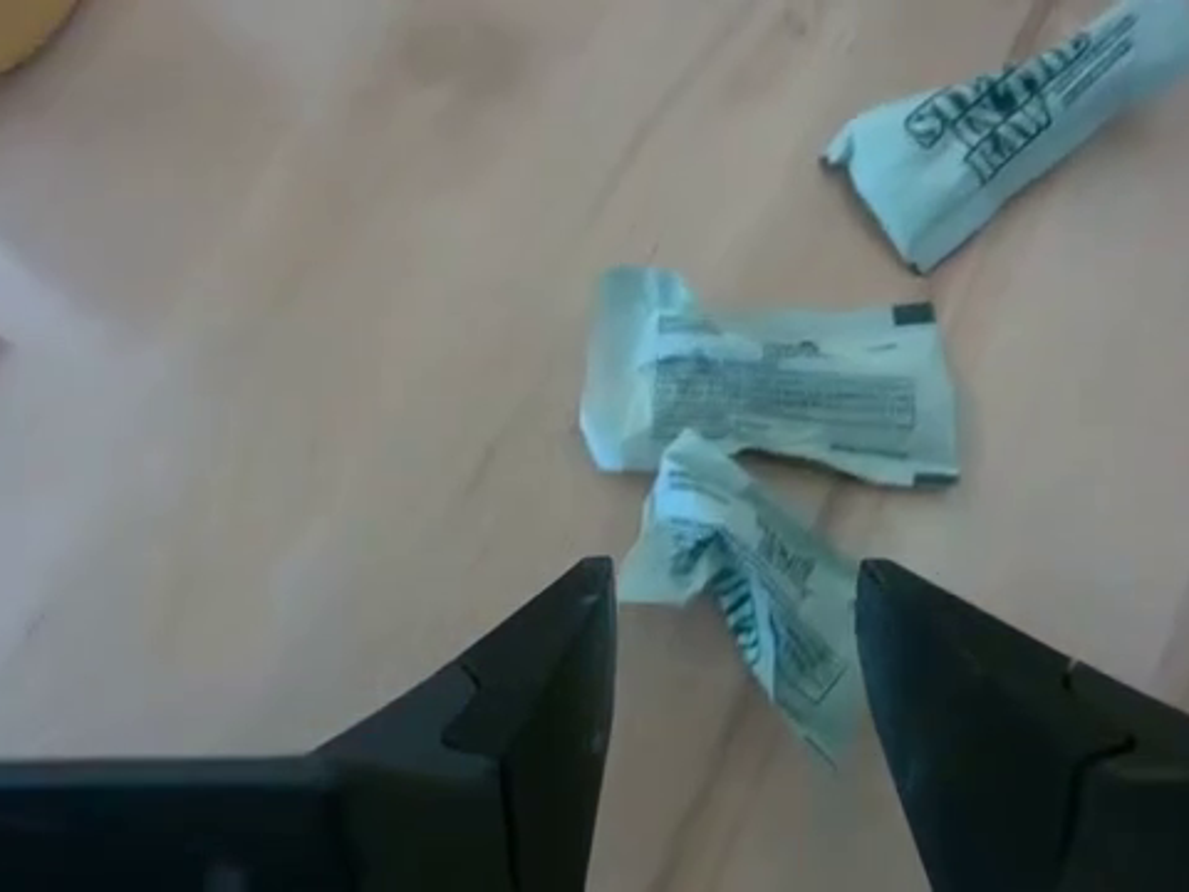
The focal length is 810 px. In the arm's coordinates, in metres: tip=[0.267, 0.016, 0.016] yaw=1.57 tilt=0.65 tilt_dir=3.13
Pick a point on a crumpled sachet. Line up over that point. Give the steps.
Crumpled sachet: pixel (739, 590)
Where the gripper would land: (734, 601)
Gap right in the picture: about 0.001 m
Gap up in the picture: about 0.002 m
Picture right, in the arm's axes = (cos(yaw), sin(yaw)) = (cos(1.57), sin(1.57)) = (0.001, 1.000)
Picture up, in the arm's axes = (-sin(yaw), cos(yaw)) = (-1.000, 0.001)
Move = gap right * picture right + gap up * picture up = 0.001 * (0.001, 1.000) + 0.002 * (-1.000, 0.001) = (-0.002, 0.001) m
New position = tip + move = (0.267, 0.016) + (-0.002, 0.001) = (0.265, 0.017) m
Length of the move = sqrt((-0.002)^2 + 0.001^2) = 0.002 m
Lined up before moving (within 0.02 m)? 0.002 < 0.02, so yes
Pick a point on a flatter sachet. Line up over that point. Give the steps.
Flatter sachet: pixel (779, 397)
Where the gripper would land: (734, 601)
Gap right in the picture: about 0.008 m
Gap up in the picture: about 0.032 m
Picture right, in the arm's axes = (cos(yaw), sin(yaw)) = (cos(1.57), sin(1.57)) = (0.001, 1.000)
Picture up, in the arm's axes = (-sin(yaw), cos(yaw)) = (-1.000, 0.001)
Move = gap right * picture right + gap up * picture up = 0.008 * (0.001, 1.000) + 0.032 * (-1.000, 0.001) = (-0.032, 0.008) m
New position = tip + move = (0.267, 0.016) + (-0.032, 0.008) = (0.235, 0.024) m
Length of the move = sqrt((-0.032)^2 + 0.008^2) = 0.033 m
Lined up before moving (within 0.02 m)? 0.033 >= 0.02, so no
